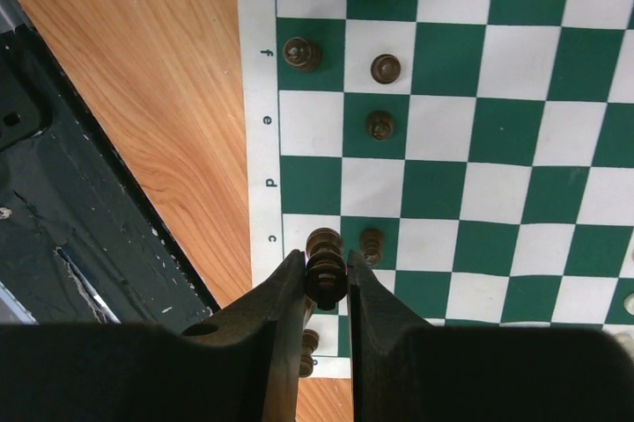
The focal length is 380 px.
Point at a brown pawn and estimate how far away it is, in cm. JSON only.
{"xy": [303, 54], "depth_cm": 17.2}
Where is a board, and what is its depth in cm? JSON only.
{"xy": [544, 98], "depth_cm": 20.9}
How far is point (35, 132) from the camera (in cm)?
21.8
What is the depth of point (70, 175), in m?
0.233
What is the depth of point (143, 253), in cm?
25.1
